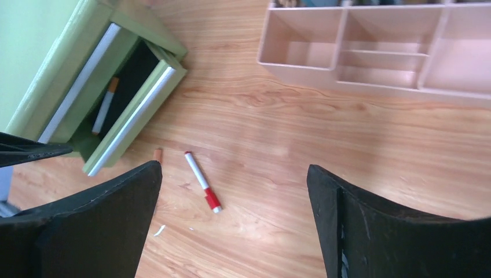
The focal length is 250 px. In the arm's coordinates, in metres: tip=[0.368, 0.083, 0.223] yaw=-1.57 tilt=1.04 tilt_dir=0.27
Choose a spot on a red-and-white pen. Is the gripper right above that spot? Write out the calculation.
Red-and-white pen: at (212, 200)
Where the gripper would land: (304, 165)
Gap right in the image ≈ -0.141 m
Gap up in the image ≈ -0.052 m
Image right, in the arm's axes = (cos(yaw), sin(yaw)) = (cos(-1.57), sin(-1.57)) = (0.001, -1.000)
Image up, in the arm's axes = (-sin(yaw), cos(yaw)) = (1.000, 0.001)
Move = gap right × image right + gap up × image up = -0.141 × (0.001, -1.000) + (-0.052) × (1.000, 0.001) = (-0.052, 0.141) m
Target = tip + move = (0.368, 0.083) + (-0.052, 0.141) = (0.316, 0.224) m
Length of the move = √((-0.052)² + 0.141²) = 0.150 m
Lined up (within 0.02 m)? 0.150 ≥ 0.02, so no
